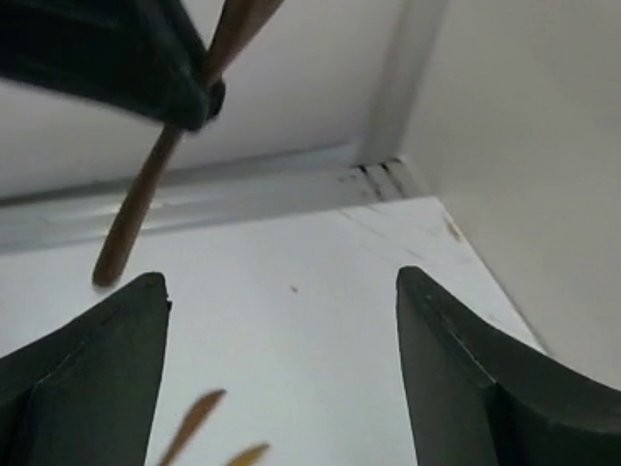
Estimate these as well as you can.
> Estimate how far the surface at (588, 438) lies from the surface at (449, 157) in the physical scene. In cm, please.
70.1 cm
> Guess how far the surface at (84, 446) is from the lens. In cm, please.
9.4 cm
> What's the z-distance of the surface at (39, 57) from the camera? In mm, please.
187 mm
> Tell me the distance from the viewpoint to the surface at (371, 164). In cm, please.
81.7 cm
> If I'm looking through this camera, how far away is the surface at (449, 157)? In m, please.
0.732 m
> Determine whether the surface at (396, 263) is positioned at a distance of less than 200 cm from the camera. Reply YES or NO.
YES
